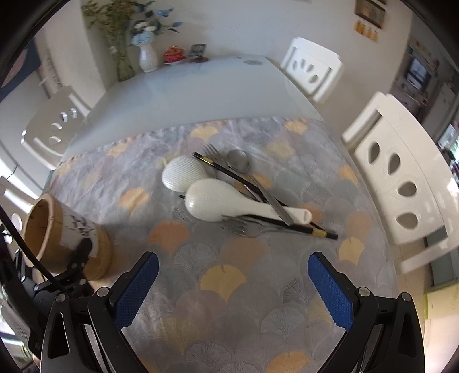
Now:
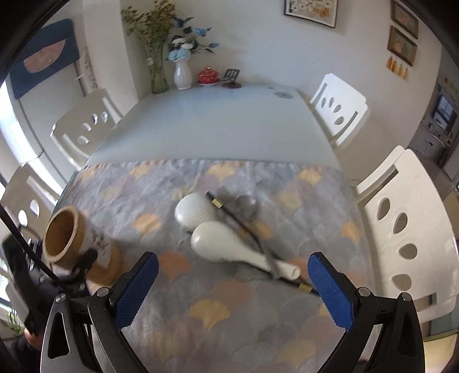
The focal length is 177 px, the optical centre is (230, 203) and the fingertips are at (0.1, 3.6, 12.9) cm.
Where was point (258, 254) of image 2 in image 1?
[261, 204]
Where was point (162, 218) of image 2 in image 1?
[149, 188]
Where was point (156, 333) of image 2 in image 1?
[167, 321]
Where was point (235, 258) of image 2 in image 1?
[239, 213]
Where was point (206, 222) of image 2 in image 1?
[199, 181]
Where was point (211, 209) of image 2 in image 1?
[201, 167]
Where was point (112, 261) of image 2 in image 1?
[101, 248]
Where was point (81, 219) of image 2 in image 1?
[57, 205]
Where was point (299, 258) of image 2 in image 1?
[305, 203]
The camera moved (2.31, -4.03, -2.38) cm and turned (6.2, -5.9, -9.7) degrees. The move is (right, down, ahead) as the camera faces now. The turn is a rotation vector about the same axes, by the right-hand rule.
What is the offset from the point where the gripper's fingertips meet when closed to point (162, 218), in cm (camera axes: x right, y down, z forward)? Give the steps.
Same point in image 1: (149, 188)
Lens distortion: too large to triangulate
Estimated depth ~ 30.7 cm
Right of the camera ~ -12.5 cm
Down from the camera ~ 2.7 cm
Offset = (right, down, depth) - fingertips = (-12.5, 2.7, 30.7) - (0.1, 3.6, 12.9) = (-12.6, -0.9, 17.8) cm
Would the fingertips close on that exact spot? no
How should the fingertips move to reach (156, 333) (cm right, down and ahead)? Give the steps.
Same point in image 1: (167, 321)
Lens distortion: too large to triangulate
Estimated depth ~ 19.3 cm
Right of the camera ~ -11.0 cm
Down from the camera ~ 19.4 cm
Offset = (right, down, depth) - fingertips = (-11.0, 19.4, 19.3) - (0.1, 3.6, 12.9) = (-11.1, 15.8, 6.4) cm
Would the fingertips close on that exact spot? no
